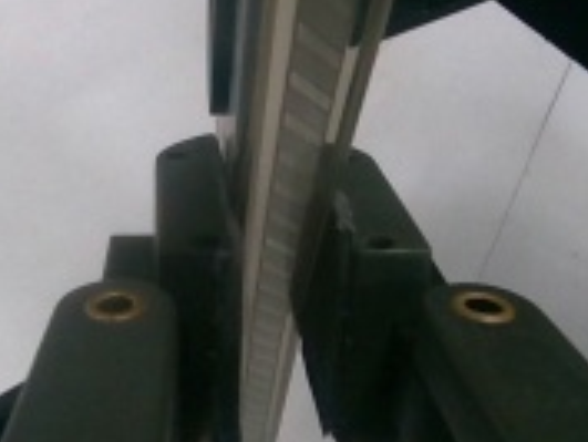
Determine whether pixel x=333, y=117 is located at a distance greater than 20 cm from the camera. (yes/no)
No.

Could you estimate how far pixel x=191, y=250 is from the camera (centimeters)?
9 cm.

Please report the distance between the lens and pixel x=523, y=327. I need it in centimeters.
8 cm.

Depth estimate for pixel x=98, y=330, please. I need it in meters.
0.07 m.

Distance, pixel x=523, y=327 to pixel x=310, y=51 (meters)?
0.04 m.

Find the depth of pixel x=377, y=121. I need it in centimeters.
34 cm.

